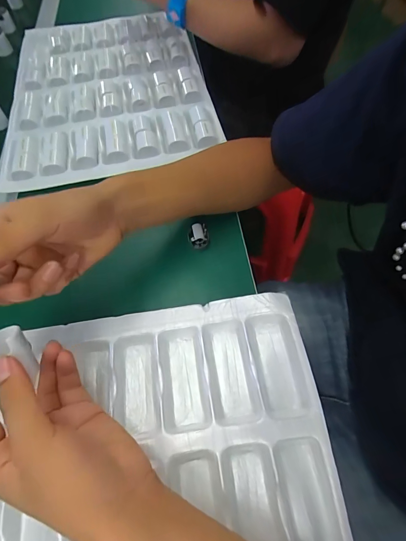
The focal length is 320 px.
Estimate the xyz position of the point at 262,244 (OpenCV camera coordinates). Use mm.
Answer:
(181, -80, 978)

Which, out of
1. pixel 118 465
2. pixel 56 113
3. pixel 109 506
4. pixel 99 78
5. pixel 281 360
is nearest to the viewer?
pixel 109 506

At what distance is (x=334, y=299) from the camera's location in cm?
47.7

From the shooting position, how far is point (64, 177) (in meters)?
0.428

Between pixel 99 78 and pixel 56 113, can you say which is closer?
pixel 56 113

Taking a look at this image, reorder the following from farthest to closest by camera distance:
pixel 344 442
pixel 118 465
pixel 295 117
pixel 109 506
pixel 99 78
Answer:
pixel 99 78 → pixel 344 442 → pixel 295 117 → pixel 118 465 → pixel 109 506

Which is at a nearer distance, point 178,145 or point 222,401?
point 222,401

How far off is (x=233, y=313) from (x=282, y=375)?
2.91 inches

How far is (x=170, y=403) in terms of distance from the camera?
0.984ft

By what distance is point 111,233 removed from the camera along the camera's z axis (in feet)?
0.955

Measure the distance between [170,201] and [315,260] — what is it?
0.975 metres

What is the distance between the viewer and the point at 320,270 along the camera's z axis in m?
1.183

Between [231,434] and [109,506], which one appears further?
[231,434]

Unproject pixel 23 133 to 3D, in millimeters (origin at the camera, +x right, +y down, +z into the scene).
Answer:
(-266, -204, 468)

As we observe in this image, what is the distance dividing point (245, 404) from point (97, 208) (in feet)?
0.716

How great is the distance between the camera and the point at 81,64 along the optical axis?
543mm

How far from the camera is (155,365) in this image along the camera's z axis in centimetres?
31.2

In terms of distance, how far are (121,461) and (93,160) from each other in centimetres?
36.3

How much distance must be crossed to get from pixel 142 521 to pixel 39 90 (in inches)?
23.63

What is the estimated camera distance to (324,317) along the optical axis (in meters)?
0.458

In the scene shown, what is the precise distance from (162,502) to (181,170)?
28.1 cm

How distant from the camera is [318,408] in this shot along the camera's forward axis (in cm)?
28.5

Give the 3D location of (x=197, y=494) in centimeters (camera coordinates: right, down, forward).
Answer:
(-0.4, 18.6, 27.7)
